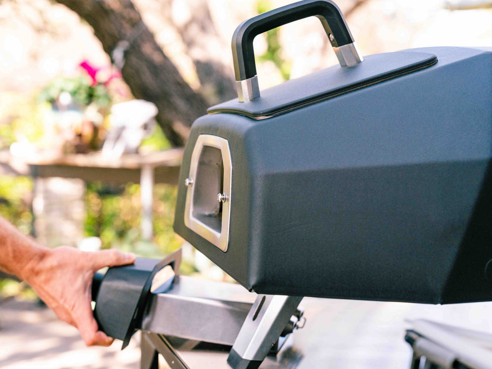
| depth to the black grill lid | 0.669 meters |
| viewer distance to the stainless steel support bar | 0.750 meters |
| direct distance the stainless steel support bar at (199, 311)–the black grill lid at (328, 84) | 0.278 meters |
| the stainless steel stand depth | 0.700 meters |
